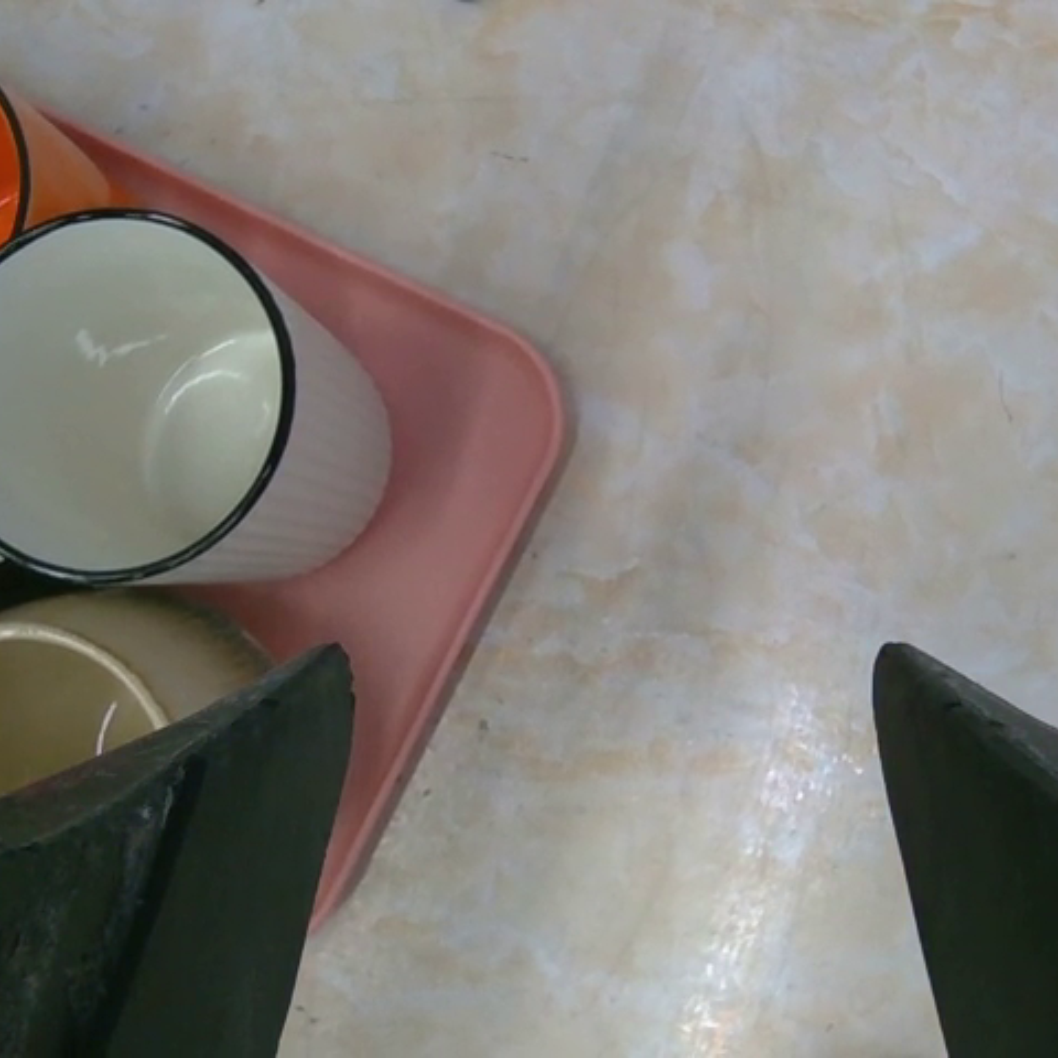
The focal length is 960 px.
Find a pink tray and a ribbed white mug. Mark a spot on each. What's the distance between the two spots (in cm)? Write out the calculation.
Pink tray: pixel (393, 605), depth ≈ 31.4 cm
Ribbed white mug: pixel (159, 424), depth ≈ 31.5 cm
Gap in the image plane ≈ 9.9 cm
Depth gap = 31.5 - 31.4 = 0.1 cm
Distance = √(gap in the image plane² + depth gap²) = √(9.9² + 0.1²) = 9.9 cm
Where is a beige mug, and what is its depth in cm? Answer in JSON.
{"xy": [82, 671], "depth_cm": 24.2}
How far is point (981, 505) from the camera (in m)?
0.32
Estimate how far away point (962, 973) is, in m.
0.11
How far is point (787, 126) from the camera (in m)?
0.33
